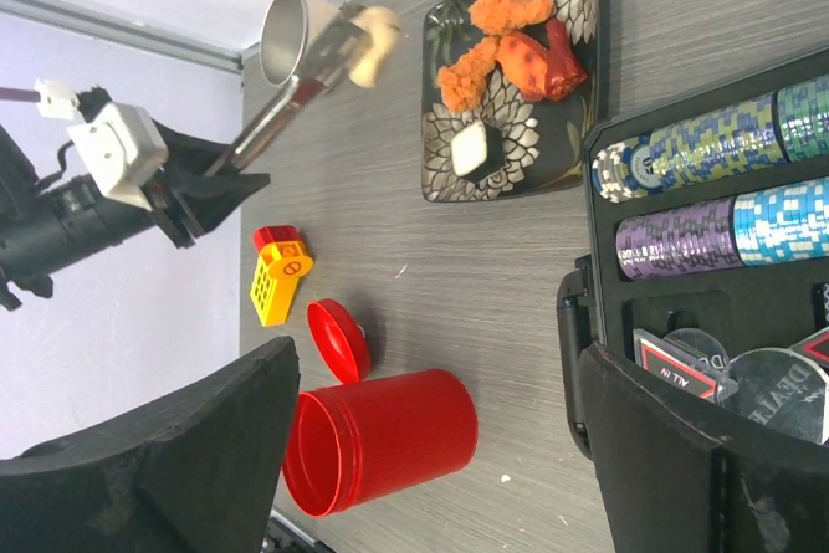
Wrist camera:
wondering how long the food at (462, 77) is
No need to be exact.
Roughly 57 millimetres.
